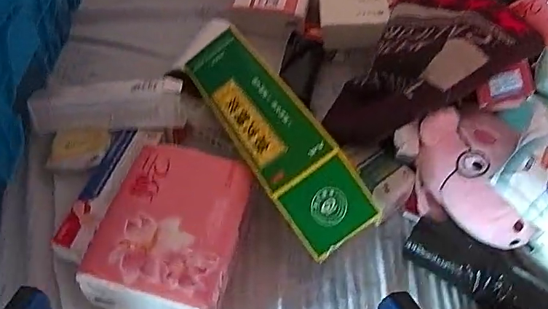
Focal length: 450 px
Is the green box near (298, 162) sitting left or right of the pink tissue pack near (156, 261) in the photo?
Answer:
Right.
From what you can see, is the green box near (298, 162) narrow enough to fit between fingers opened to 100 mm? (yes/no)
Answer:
Yes.
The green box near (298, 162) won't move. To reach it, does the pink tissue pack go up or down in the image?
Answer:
Up.
